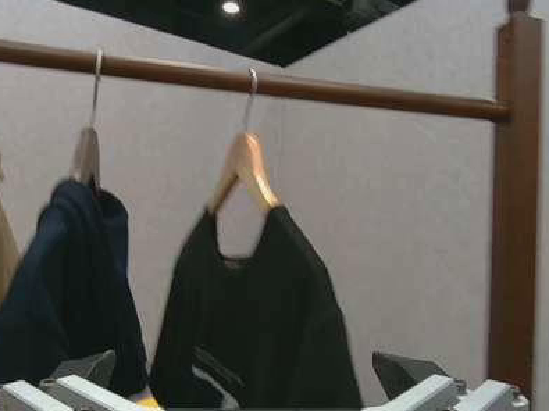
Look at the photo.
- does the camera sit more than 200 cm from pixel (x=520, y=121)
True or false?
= false
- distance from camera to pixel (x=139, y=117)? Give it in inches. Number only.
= 87.4
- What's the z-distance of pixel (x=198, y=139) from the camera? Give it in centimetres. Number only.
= 235.7
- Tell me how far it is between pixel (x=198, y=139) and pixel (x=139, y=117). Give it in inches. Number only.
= 10.8
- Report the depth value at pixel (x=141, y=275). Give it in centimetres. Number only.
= 217.7
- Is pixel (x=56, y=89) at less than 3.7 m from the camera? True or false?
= true
